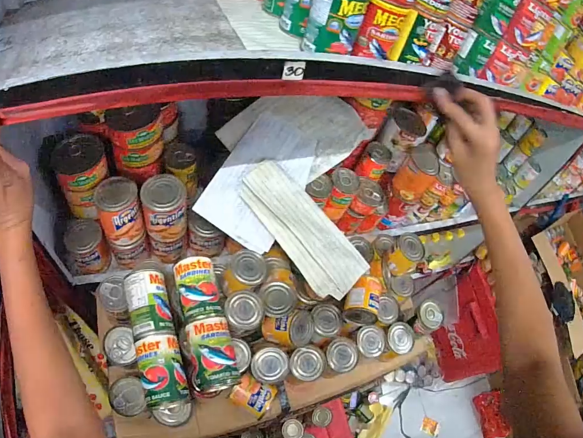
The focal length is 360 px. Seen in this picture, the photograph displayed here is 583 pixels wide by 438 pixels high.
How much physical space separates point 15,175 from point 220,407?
1.337 feet

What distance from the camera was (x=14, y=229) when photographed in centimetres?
27.3

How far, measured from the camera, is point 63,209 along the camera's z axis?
483mm

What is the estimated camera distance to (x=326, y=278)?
0.48 meters

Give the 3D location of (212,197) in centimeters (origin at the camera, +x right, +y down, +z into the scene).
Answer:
(-11.4, -3.1, 50.0)

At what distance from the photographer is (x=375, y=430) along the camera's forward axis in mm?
1257

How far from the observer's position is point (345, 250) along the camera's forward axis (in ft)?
1.65

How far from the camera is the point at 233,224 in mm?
494

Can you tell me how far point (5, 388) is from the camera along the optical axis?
23.6 cm

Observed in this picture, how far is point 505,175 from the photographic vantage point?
2.944ft

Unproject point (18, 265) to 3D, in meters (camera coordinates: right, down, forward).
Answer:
(-0.258, 0.041, 0.262)

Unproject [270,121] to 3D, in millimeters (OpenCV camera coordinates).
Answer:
(-29, -151, 537)

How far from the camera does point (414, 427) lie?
1288 mm
